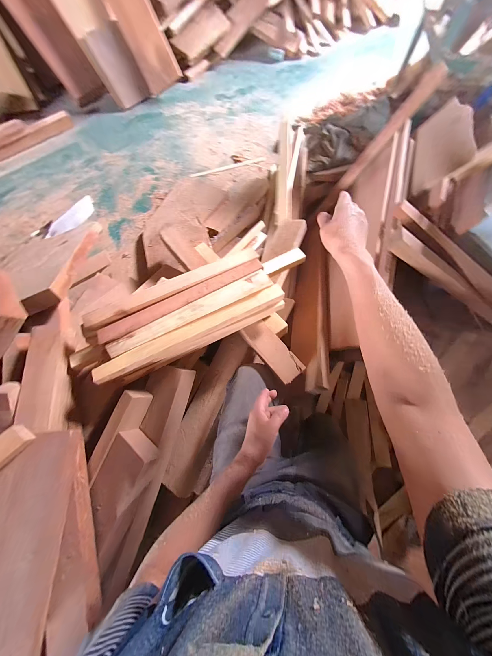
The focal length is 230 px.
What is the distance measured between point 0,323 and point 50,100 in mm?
2235

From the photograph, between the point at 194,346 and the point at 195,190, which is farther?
the point at 195,190

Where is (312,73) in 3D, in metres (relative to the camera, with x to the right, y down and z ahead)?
(0.473, -1.819, 1.630)

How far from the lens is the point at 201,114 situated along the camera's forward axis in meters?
1.587

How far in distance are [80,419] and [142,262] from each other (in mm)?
714

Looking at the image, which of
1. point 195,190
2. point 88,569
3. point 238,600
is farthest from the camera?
point 195,190

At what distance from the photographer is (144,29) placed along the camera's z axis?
140.6 cm

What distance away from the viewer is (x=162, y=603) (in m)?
0.249

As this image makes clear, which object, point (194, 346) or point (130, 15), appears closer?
point (194, 346)

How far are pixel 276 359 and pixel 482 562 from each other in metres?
0.501

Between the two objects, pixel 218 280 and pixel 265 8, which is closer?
pixel 218 280

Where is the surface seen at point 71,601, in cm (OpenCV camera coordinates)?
(-35.2, 55.3, 46.0)

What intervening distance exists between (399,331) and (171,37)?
2508mm

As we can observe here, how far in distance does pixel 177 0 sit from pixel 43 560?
296.8 centimetres

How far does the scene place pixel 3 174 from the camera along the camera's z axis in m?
1.428

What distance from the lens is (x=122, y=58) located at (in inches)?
60.32

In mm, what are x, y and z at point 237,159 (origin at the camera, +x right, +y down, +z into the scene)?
(-50, -1032, 1394)

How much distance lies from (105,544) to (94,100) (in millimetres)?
2424

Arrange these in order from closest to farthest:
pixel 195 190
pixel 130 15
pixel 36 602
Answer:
pixel 36 602, pixel 195 190, pixel 130 15

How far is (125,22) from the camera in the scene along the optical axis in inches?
55.60

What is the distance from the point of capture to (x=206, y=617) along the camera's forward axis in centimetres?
21.3

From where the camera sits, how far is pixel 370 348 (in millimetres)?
320

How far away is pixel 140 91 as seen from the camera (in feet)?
5.336
